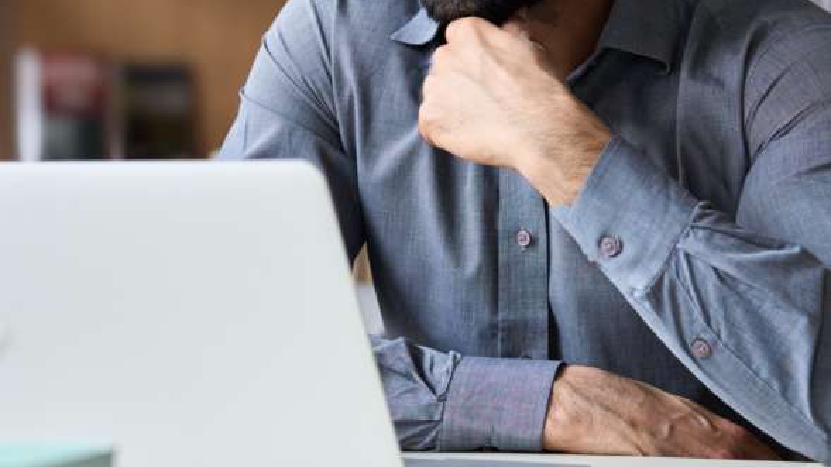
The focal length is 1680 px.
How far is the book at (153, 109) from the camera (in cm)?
298.2
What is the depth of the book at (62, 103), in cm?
291.2
